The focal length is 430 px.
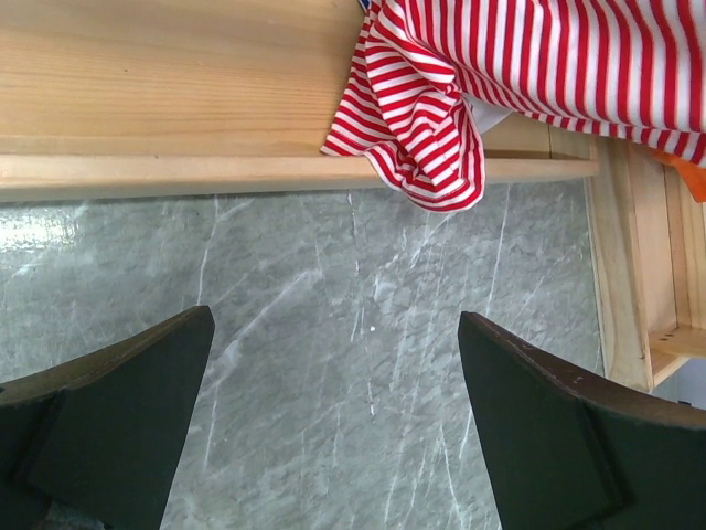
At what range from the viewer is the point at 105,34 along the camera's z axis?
25.7cm

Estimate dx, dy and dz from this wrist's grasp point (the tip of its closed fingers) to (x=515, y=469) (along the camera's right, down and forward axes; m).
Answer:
(0.043, 0.028, -0.053)

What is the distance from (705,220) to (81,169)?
780mm

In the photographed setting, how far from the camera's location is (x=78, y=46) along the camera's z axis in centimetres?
24.9

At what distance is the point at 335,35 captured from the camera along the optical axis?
342 mm

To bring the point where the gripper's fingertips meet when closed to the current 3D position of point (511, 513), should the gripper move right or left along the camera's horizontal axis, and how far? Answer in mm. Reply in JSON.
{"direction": "right", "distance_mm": 43}

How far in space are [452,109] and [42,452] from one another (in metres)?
0.280

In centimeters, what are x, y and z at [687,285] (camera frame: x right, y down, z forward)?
(52.1, 2.7, 66.1)

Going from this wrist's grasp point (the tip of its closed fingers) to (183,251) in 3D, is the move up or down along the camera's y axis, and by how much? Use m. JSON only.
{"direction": "up", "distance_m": 0.029}

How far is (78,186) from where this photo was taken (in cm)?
21.4

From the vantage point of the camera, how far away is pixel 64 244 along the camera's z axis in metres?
0.251

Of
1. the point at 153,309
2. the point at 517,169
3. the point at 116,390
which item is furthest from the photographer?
the point at 517,169

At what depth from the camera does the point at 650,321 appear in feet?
2.077

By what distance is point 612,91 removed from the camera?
22.6cm

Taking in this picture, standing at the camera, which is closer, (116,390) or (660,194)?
(116,390)

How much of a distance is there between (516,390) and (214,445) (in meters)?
0.260

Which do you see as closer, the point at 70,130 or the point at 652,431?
the point at 652,431

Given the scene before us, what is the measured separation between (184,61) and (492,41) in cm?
19.3

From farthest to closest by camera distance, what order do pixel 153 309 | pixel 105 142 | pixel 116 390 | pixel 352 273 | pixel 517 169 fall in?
pixel 517 169 > pixel 352 273 > pixel 153 309 > pixel 105 142 > pixel 116 390

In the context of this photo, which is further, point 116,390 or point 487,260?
point 487,260

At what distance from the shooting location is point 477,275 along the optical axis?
0.439 meters

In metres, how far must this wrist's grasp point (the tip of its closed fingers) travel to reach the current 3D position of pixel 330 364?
0.208

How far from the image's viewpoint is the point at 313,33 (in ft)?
1.088

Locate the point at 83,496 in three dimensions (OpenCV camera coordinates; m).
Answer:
(-0.050, 0.042, 0.079)

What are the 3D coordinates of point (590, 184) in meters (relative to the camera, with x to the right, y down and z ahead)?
(0.299, -0.104, 0.536)

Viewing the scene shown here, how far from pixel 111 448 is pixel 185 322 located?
0.044 meters

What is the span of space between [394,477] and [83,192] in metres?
0.330
